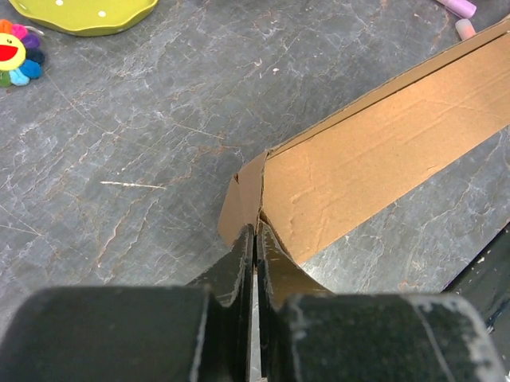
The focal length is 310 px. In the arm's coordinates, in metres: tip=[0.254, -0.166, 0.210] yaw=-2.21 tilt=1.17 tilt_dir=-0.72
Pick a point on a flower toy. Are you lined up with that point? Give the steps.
Flower toy: at (21, 59)
Spot straight below the gripper: (224, 260)
Offset right in the image ~ -0.223 m
Offset up in the image ~ 0.206 m
Image right, in the arm's axes = (cos(yaw), sin(yaw)) = (cos(-2.21), sin(-2.21)) = (-0.597, -0.803)
Image up, in the arm's axes = (-sin(yaw), cos(yaw)) = (0.803, -0.597)
Move = offset right * image right + offset up * image up = -0.223 * (-0.597, -0.803) + 0.206 * (0.803, -0.597) = (0.299, 0.056) m
Target = tip + move = (0.254, -0.166) + (0.299, 0.056) = (0.553, -0.110) m
Length of the move = sqrt(0.299**2 + 0.056**2) = 0.304 m
Lined up (within 0.02 m)? 0.304 >= 0.02, so no
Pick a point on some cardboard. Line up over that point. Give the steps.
Cardboard: at (315, 186)
Spot straight below the gripper: (224, 260)
Offset right in the image ~ 0.037 m
Offset up in the image ~ 0.029 m
Image right, in the arm's axes = (cos(yaw), sin(yaw)) = (cos(-2.21), sin(-2.21)) = (-0.597, -0.803)
Image up, in the arm's axes = (-sin(yaw), cos(yaw)) = (0.803, -0.597)
Move = offset right * image right + offset up * image up = 0.037 * (-0.597, -0.803) + 0.029 * (0.803, -0.597) = (0.001, -0.047) m
Target = tip + move = (0.254, -0.166) + (0.001, -0.047) = (0.255, -0.213) m
Length of the move = sqrt(0.001**2 + (-0.047)**2) = 0.047 m
Already lined up (within 0.02 m)? 0.047 >= 0.02, so no
